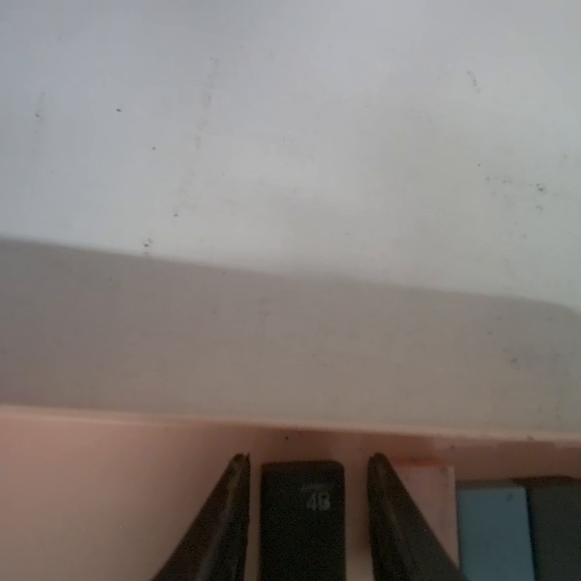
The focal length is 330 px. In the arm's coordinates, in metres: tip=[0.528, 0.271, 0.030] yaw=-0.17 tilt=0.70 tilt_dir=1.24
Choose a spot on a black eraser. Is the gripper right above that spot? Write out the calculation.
Black eraser: pixel (302, 517)
Where the gripper would land: (311, 473)
Error right in the image ≈ -0.002 m
Error up in the image ≈ -0.010 m
Image right, in the arm's axes = (cos(yaw), sin(yaw)) = (cos(-0.17), sin(-0.17)) = (0.986, -0.169)
Image up, in the arm's axes = (-sin(yaw), cos(yaw)) = (0.169, 0.986)
Move = error right × image right + error up × image up = -0.002 × (0.986, -0.169) + (-0.010) × (0.169, 0.986) = (-0.004, -0.010) m
Target = tip + move = (0.528, 0.271) + (-0.004, -0.010) = (0.524, 0.261) m
Distance to move = √((-0.004)² + (-0.010)²) = 0.011 m
Lined up (within 0.02 m)? 0.011 < 0.02, so yes
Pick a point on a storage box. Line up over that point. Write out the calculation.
Storage box: pixel (46, 502)
Where the gripper would land: (311, 473)
Error right in the image ≈ -0.073 m
Error up in the image ≈ -0.007 m
Image right, in the arm's axes = (cos(yaw), sin(yaw)) = (cos(-0.17), sin(-0.17)) = (0.986, -0.169)
Image up, in the arm's axes = (-sin(yaw), cos(yaw)) = (0.169, 0.986)
Move = error right × image right + error up × image up = -0.073 × (0.986, -0.169) + (-0.007) × (0.169, 0.986) = (-0.073, 0.005) m
Target = tip + move = (0.528, 0.271) + (-0.073, 0.005) = (0.455, 0.276) m
Distance to move = √((-0.073)² + 0.005²) = 0.073 m
Already lined up (within 0.02 m)? 0.073 ≥ 0.02, so no
